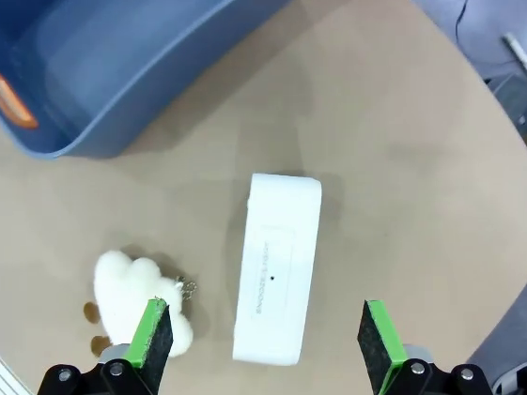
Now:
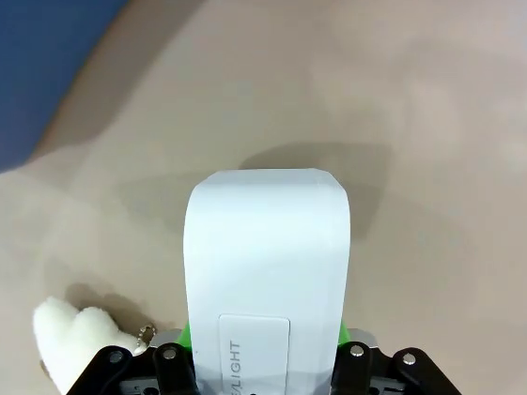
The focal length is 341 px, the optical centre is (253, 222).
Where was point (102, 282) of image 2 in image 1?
[153, 244]
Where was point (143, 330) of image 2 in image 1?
[178, 278]
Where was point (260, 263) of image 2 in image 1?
[278, 208]
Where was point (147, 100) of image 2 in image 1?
[207, 135]
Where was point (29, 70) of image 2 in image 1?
[156, 100]
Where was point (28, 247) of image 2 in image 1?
[98, 215]
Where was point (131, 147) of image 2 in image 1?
[193, 161]
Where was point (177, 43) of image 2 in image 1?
[229, 107]
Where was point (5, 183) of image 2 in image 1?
[89, 168]
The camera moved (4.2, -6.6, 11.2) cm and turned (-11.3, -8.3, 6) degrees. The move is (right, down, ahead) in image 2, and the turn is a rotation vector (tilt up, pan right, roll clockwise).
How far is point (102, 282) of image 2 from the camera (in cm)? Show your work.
In image 1: (153, 244)
Lens distortion: too large to triangulate
Depth ≈ 18.2 cm
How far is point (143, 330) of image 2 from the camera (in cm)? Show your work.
In image 1: (178, 278)
Lens distortion: too large to triangulate
Depth ≈ 18.3 cm
